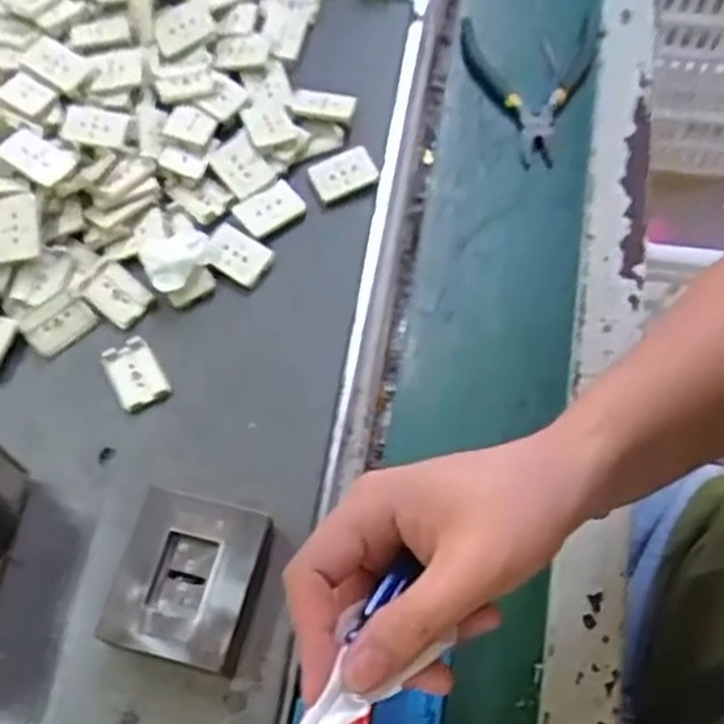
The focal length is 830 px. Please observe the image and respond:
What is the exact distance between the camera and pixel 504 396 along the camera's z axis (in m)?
0.503

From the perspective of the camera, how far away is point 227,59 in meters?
0.551

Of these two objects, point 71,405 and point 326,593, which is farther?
point 71,405

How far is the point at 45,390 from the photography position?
46.0 cm

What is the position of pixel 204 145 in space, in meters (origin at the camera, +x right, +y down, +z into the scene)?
(-0.096, -0.128, 0.523)

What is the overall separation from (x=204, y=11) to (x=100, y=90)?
86 mm

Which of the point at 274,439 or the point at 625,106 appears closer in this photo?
the point at 274,439

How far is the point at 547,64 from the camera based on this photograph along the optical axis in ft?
1.989

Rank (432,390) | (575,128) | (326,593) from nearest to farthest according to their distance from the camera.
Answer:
(326,593)
(432,390)
(575,128)

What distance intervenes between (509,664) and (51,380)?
29.5 cm

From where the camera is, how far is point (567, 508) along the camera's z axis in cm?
29.9

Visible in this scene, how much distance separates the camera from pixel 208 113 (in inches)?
21.00

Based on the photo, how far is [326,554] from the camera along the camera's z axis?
282mm

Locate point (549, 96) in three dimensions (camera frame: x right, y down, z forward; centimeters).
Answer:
(12.3, -17.2, 59.1)

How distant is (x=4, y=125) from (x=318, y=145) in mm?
183

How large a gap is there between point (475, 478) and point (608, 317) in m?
0.250

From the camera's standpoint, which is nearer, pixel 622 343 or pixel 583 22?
pixel 622 343

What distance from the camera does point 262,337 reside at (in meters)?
0.483

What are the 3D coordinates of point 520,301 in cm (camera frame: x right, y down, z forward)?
(9.6, -3.4, 52.3)

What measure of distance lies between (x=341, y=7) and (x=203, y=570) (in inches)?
15.46

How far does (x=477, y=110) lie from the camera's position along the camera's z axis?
59.7 centimetres

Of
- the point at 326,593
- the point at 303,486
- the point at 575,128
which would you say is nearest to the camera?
the point at 326,593

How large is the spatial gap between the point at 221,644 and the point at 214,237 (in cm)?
23.8
